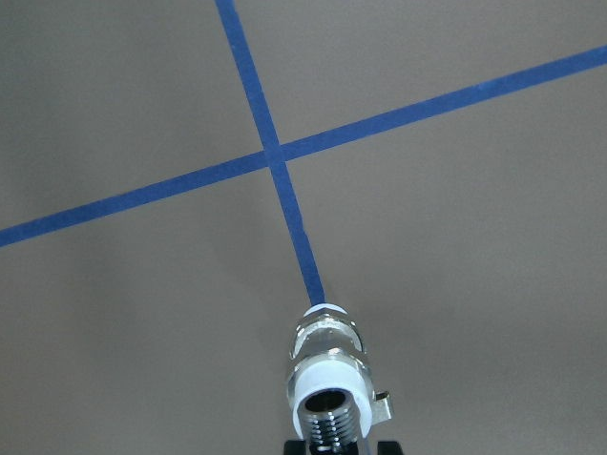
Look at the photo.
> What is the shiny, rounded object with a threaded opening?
A metal and white pipe fitting
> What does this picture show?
A shiny metal and white fitting with a threaded opening stands on a plain grey surface marked with two crossing blue lines.
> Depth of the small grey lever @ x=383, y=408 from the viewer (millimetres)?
About 234 millimeters.
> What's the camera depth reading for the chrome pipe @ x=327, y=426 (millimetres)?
About 188 millimeters.
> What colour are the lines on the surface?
Blue
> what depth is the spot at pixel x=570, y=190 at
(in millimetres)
About 255 millimeters.
